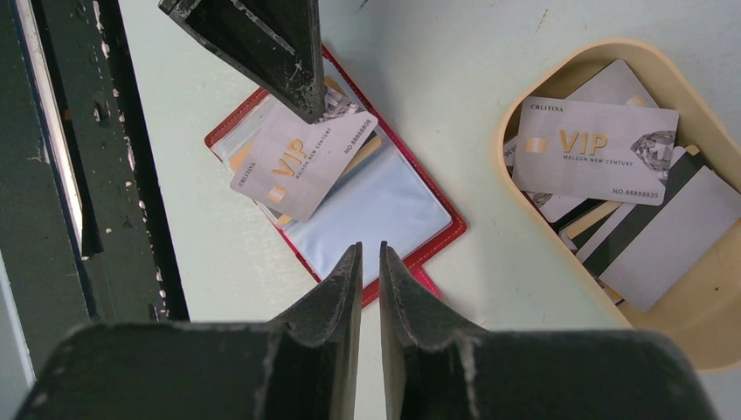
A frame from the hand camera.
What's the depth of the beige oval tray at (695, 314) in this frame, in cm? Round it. It's roughly 24 cm from the lens.
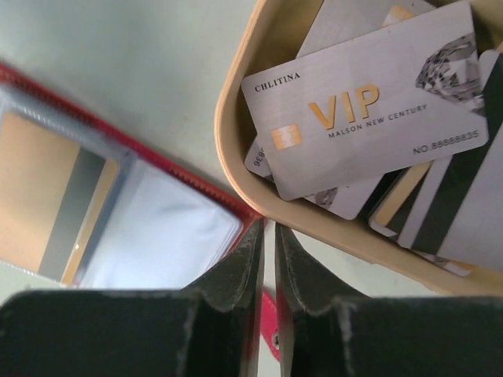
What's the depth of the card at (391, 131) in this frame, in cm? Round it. It's roughly 14 cm from the lens.
